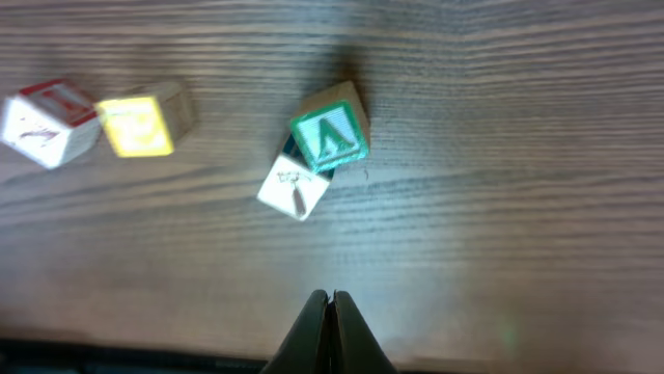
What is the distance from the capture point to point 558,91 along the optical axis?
6.37 inches

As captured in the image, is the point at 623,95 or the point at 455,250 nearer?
the point at 623,95

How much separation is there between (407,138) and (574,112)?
82mm

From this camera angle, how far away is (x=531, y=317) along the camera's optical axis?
0.806ft

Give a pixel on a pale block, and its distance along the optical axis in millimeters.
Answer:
(294, 189), 173 millimeters

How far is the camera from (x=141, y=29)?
0.168 metres

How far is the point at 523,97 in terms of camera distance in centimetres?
16.5

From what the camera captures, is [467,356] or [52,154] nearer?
[52,154]

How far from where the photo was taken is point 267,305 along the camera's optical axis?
27.2 centimetres

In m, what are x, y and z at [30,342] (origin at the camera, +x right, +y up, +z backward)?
(-0.306, -0.161, -0.343)

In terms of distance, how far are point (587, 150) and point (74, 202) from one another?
0.323m

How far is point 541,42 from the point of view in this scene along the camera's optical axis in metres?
0.152

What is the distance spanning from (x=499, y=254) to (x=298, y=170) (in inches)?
5.73

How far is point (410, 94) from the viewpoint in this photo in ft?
0.560

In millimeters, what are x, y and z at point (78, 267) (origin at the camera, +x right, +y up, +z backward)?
(-205, -67, -273)

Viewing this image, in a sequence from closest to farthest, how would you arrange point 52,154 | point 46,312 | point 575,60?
point 575,60, point 52,154, point 46,312

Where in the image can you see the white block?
(42, 123)

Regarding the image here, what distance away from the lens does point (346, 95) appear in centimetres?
15.2

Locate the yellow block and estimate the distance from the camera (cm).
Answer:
(135, 124), 16.2 cm

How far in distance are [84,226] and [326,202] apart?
0.604 feet

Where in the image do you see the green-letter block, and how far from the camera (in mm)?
(331, 132), 146 mm
